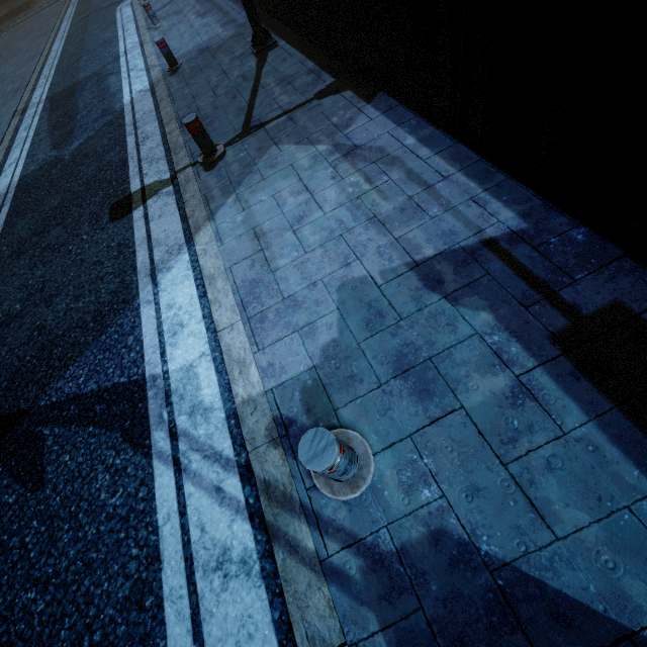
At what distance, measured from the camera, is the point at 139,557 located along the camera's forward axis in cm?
238

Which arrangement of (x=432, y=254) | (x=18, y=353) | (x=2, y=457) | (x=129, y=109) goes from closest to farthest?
(x=432, y=254), (x=2, y=457), (x=18, y=353), (x=129, y=109)

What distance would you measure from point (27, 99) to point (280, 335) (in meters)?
14.8

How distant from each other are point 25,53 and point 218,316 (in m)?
23.1

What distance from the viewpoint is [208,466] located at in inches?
102

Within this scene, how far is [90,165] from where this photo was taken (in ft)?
21.2

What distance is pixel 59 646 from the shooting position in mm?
2238

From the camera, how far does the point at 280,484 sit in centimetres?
233

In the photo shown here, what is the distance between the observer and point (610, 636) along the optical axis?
156cm

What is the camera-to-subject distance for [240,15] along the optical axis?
8.67 metres

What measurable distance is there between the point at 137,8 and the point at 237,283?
17.5 meters

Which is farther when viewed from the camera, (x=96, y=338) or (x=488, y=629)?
(x=96, y=338)

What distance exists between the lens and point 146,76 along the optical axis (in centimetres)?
849

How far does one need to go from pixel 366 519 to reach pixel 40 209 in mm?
7645

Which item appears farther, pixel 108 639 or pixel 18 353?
pixel 18 353

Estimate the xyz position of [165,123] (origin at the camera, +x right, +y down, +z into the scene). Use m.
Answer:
(-3.10, -3.92, 6.34)

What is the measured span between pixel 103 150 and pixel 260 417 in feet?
23.4

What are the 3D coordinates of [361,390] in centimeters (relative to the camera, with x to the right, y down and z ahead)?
(30, 52, 253)

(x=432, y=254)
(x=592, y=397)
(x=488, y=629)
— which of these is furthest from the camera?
(x=432, y=254)

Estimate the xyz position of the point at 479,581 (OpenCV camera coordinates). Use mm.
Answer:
(863, 1427, 1787)

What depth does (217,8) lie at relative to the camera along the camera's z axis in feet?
31.9

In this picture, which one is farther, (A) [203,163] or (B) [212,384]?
(A) [203,163]

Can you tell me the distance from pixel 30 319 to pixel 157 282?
1.98 meters
